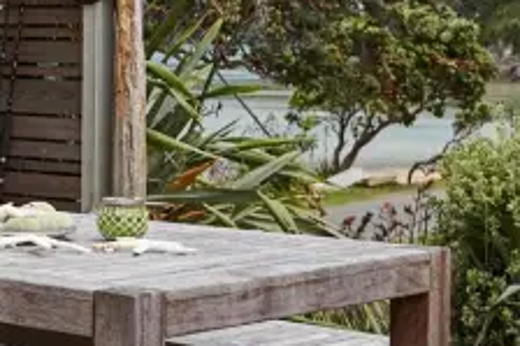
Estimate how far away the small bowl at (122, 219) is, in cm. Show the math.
Endpoints: (96, 219), (149, 219)
Actual span ~ 10.5 cm
Apparent span = 149 - 96 = 53 px
Focal length ~ 1720 px
Distance from the camera = focal length * actual span / apparent span = 1720 * 10.5 / 53 = 340.8 cm
